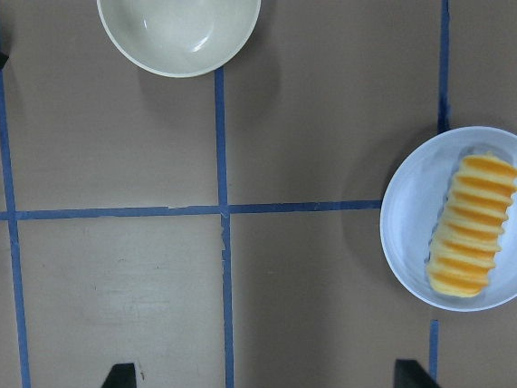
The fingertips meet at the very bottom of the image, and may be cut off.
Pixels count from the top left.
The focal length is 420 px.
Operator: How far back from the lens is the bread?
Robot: 437 millimeters
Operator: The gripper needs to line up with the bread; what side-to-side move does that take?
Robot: 234 millimeters right
